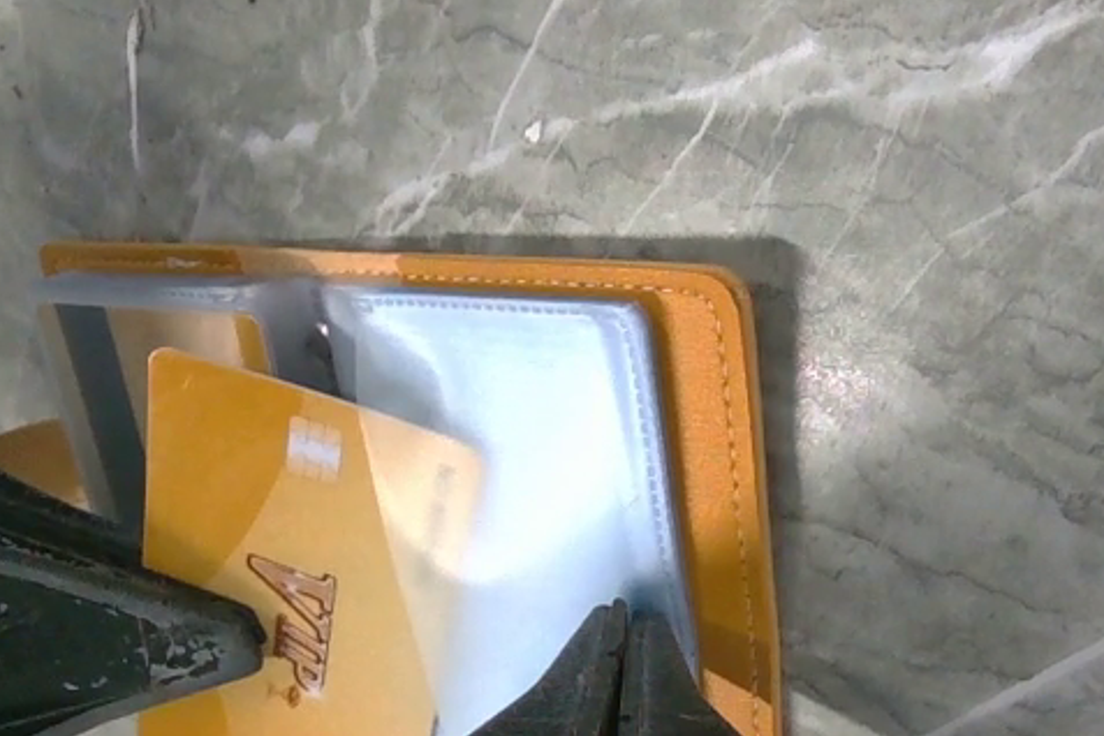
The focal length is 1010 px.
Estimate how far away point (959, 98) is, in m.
0.107
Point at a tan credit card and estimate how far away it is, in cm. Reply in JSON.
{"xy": [311, 503], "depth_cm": 16.8}
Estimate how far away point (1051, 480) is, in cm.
11.8
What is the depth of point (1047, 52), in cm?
10.1
